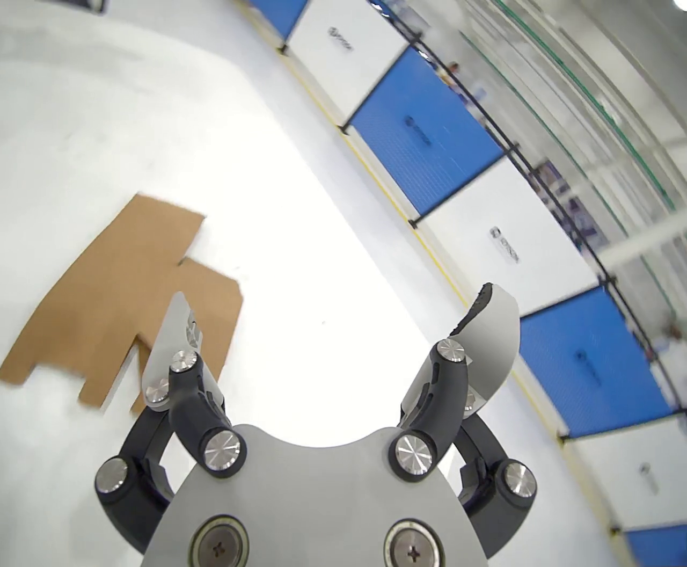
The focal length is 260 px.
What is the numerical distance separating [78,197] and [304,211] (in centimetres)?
31.5

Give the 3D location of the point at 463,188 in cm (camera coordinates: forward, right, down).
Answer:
(251.0, 138.9, -89.2)

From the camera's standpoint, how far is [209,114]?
461 millimetres

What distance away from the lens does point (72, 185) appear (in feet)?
0.85

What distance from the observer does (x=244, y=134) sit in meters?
0.49

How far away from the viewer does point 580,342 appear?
2.23m

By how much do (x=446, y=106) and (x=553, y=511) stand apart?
3581 mm

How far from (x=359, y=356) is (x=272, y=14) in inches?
164.76

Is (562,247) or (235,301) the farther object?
(562,247)

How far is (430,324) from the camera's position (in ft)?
6.58

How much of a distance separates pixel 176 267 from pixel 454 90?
9.773 ft

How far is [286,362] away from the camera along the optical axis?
310 millimetres

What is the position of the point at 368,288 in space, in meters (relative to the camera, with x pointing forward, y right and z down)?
(0.495, 0.078, 0.022)

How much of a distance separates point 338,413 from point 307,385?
53 mm

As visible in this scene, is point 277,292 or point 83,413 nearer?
point 83,413

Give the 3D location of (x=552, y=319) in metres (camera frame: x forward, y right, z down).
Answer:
(2.346, 2.216, 0.409)

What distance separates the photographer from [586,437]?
7.727ft

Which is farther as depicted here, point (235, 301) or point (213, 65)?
point (213, 65)

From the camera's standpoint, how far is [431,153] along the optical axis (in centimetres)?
256.2

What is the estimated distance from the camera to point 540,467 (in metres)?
1.95

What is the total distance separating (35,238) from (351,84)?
3327mm

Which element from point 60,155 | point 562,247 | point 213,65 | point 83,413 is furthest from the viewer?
point 562,247

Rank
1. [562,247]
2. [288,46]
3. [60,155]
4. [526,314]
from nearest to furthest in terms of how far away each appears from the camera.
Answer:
[60,155]
[562,247]
[526,314]
[288,46]
